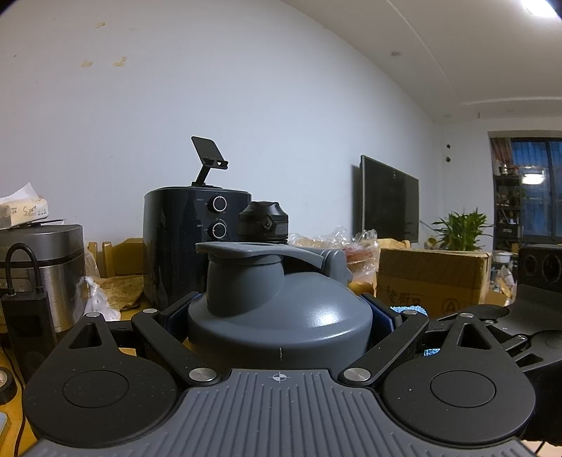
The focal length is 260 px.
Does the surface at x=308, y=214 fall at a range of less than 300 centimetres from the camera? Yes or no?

Yes.

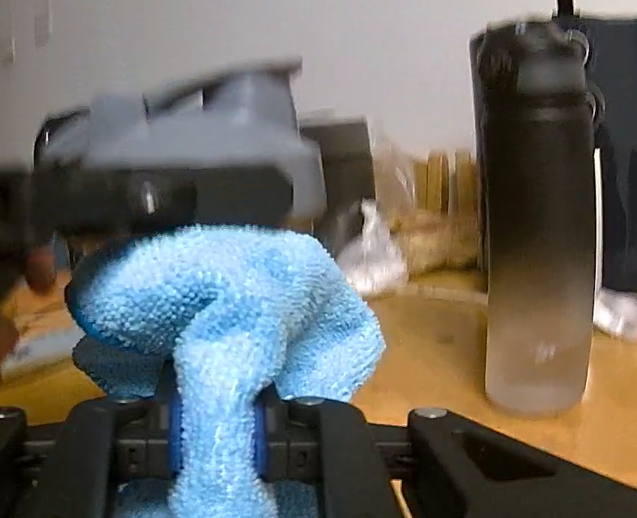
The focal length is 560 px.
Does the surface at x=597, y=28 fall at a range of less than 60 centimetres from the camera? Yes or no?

Yes.

